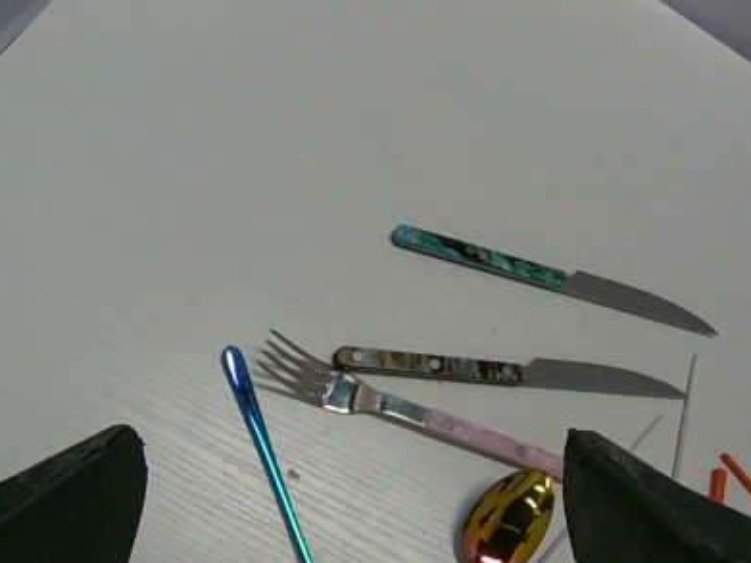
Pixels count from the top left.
Q: Which is the closer one to the gripper tips, the dark-handled knife at (542, 373) or the gold spoon?
A) the gold spoon
B) the dark-handled knife
A: A
Q: Does the TCP fall short of the green-handled knife at (590, 287) after 50 centimetres along its heading?
A) No
B) Yes
A: A
Q: Give the horizontal offset in the image from the fingertips to the green-handled knife at (590, 287).
A) 14.2 centimetres to the left
B) 14.2 centimetres to the right
A: B
